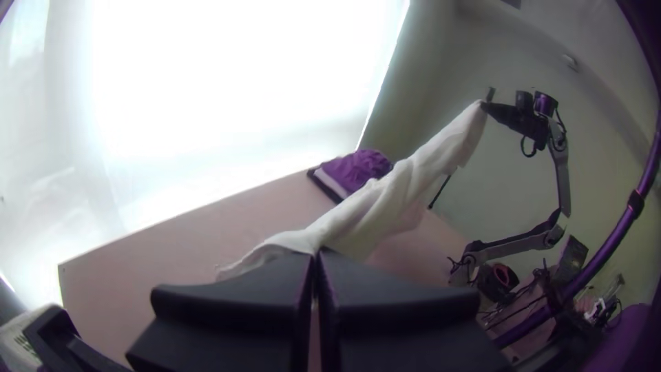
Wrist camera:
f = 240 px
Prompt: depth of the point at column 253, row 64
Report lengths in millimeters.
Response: About 626 millimeters from the camera.

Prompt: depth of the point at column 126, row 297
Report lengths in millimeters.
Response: About 348 millimeters from the camera.

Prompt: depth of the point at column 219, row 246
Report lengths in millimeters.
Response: About 540 millimeters from the camera.

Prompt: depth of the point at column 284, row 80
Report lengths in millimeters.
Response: About 750 millimeters from the camera.

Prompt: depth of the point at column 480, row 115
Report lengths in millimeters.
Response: About 414 millimeters from the camera.

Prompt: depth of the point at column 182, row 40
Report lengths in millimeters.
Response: About 434 millimeters from the camera.

